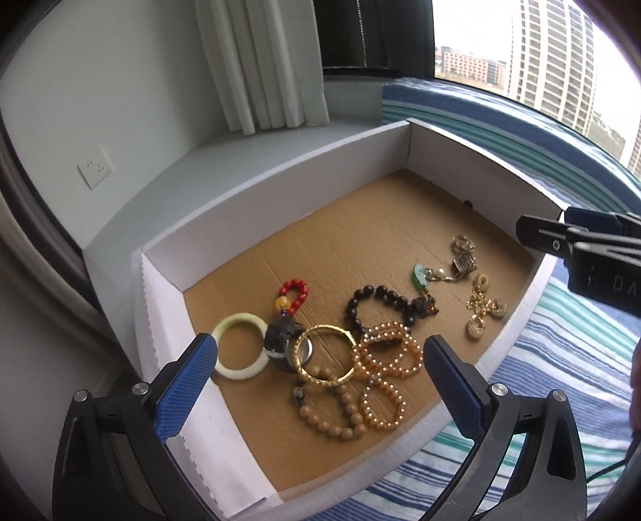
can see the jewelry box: Yes
